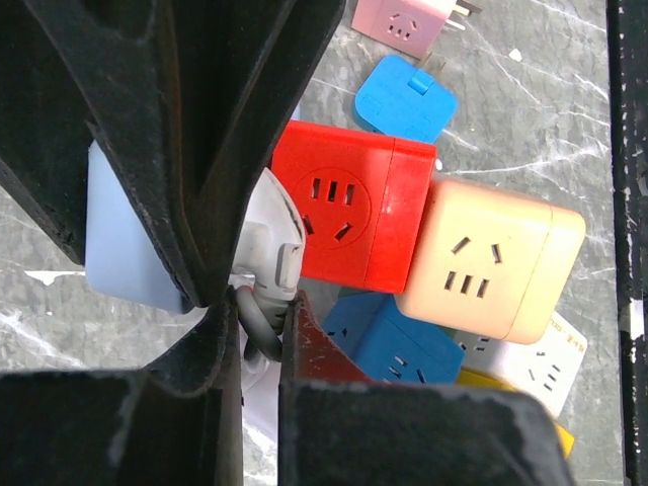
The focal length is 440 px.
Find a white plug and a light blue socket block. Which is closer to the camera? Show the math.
White plug: pixel (536, 367), depth ≈ 25.0 cm
Light blue socket block: pixel (405, 106), depth ≈ 31.0 cm
Compare the depths: 25.0 < 31.0
Answer: white plug
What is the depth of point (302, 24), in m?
0.089
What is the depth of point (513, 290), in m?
0.163
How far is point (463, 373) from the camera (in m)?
0.250
